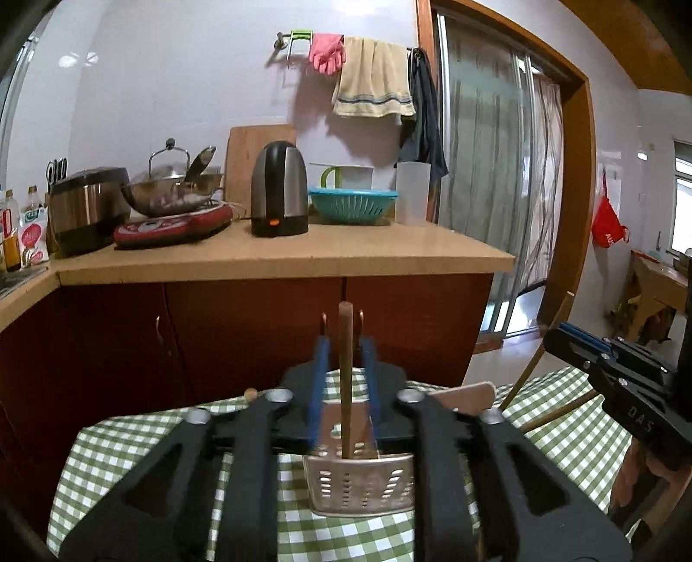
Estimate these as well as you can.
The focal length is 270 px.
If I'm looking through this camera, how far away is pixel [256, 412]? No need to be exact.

7 centimetres

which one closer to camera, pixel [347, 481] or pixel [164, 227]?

pixel [347, 481]

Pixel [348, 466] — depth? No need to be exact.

16 centimetres

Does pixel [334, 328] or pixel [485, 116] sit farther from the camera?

pixel [485, 116]

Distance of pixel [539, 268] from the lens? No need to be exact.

170 centimetres

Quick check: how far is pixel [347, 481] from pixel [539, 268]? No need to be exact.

218 centimetres

